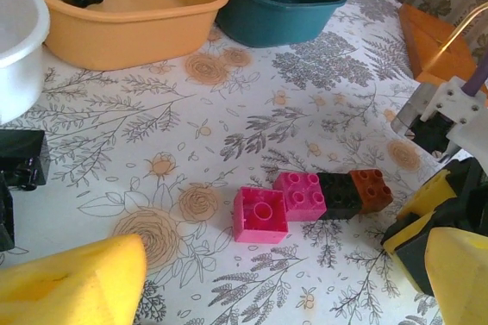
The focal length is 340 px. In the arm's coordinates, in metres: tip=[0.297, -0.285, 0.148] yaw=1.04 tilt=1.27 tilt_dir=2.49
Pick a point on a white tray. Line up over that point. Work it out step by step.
White tray: pixel (19, 56)
Spot straight below the gripper: below the picture
Offset right in the picture ≈ -0.129 m
Offset up in the picture ≈ 0.110 m
Picture right, in the arm's axes = (cos(yaw), sin(yaw)) = (cos(1.04), sin(1.04)) = (0.506, 0.862)
Picture up, in the arm's axes = (-sin(yaw), cos(yaw)) = (-0.862, 0.506)
Move = offset right × picture right + offset up × picture up = -0.129 × (0.506, 0.862) + 0.110 × (-0.862, 0.506) = (-0.160, -0.056) m
Target = tip + move = (0.297, -0.285) + (-0.160, -0.056) = (0.137, -0.341) m
Length of the move = √((-0.160)² + (-0.056)²) = 0.170 m
Lined up before the move (within 0.02 m)? 0.170 ≥ 0.02, so no
